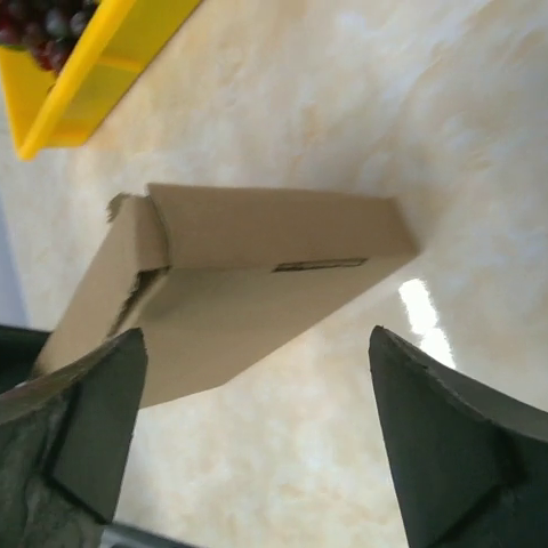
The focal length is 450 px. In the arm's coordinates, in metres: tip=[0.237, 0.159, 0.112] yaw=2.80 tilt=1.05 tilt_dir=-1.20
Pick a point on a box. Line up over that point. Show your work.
Box: at (223, 273)
Spot straight below the gripper: (418, 299)
Gap right in the picture ≈ -0.012 m
Gap up in the picture ≈ 0.021 m
Picture right, in the arm's axes = (cos(yaw), sin(yaw)) = (cos(2.80), sin(2.80)) = (-0.942, 0.335)
Picture up, in the arm's axes = (-sin(yaw), cos(yaw)) = (-0.335, -0.942)
Move = gap right × picture right + gap up × picture up = -0.012 × (-0.942, 0.335) + 0.021 × (-0.335, -0.942) = (0.004, -0.024) m
New position = tip + move = (0.237, 0.159) + (0.004, -0.024) = (0.241, 0.135) m
Length of the move = √(0.004² + (-0.024)²) = 0.024 m
Lined up before moving (within 0.02 m)? 0.024 ≥ 0.02, so no
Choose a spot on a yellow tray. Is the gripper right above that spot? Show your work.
Yellow tray: at (54, 111)
Spot straight below the gripper: (418, 299)
Gap right in the picture ≈ -0.295 m
Gap up in the picture ≈ 0.119 m
Picture right, in the arm's axes = (cos(yaw), sin(yaw)) = (cos(2.80), sin(2.80)) = (-0.942, 0.335)
Picture up, in the arm's axes = (-sin(yaw), cos(yaw)) = (-0.335, -0.942)
Move = gap right × picture right + gap up × picture up = -0.295 × (-0.942, 0.335) + 0.119 × (-0.335, -0.942) = (0.238, -0.211) m
New position = tip + move = (0.237, 0.159) + (0.238, -0.211) = (0.475, -0.052) m
Length of the move = √(0.238² + (-0.211)²) = 0.318 m
Lined up (within 0.02 m)? 0.318 ≥ 0.02, so no
